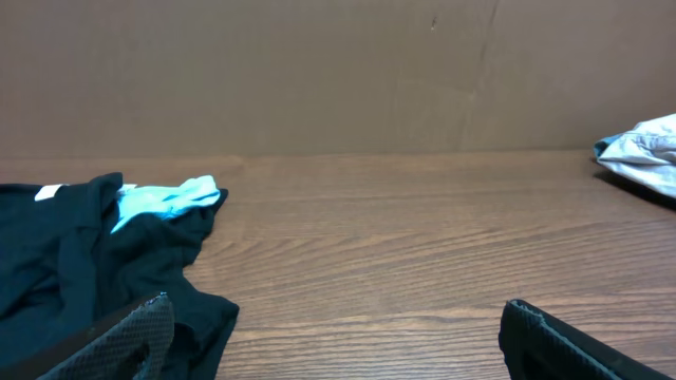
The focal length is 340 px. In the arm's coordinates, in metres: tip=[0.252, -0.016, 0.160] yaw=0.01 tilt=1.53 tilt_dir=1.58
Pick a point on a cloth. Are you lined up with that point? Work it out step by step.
Cloth: pixel (163, 201)
Where the gripper would land if lowered vertically: below the picture
Error right in the picture ~ -0.195 m
Error up in the picture ~ 0.274 m
Picture right, in the arm's axes = (cos(yaw), sin(yaw)) = (cos(0.01), sin(0.01)) = (1.000, 0.010)
Picture up, in the arm's axes = (-sin(yaw), cos(yaw)) = (-0.010, 1.000)
Move = error right * picture right + error up * picture up = -0.195 * (1.000, 0.010) + 0.274 * (-0.010, 1.000) = (-0.198, 0.272) m
Target = tip + move = (0.252, -0.016) + (-0.198, 0.272) = (0.054, 0.256) m
Length of the move = sqrt((-0.198)**2 + 0.272**2) = 0.336 m
Lined up (within 0.02 m)? 0.336 >= 0.02, so no
